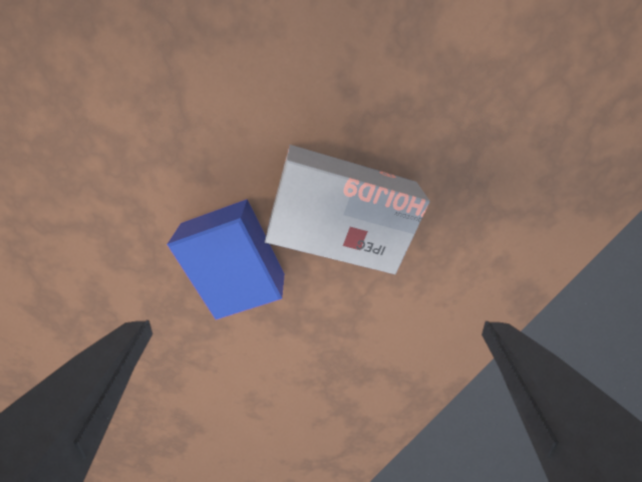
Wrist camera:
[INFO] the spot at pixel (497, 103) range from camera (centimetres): 20
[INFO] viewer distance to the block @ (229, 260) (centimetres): 21
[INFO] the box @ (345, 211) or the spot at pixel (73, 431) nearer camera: spot at pixel (73, 431)
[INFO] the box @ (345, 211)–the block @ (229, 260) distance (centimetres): 7
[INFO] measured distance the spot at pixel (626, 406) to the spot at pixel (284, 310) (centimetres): 158
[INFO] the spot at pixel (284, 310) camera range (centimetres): 27
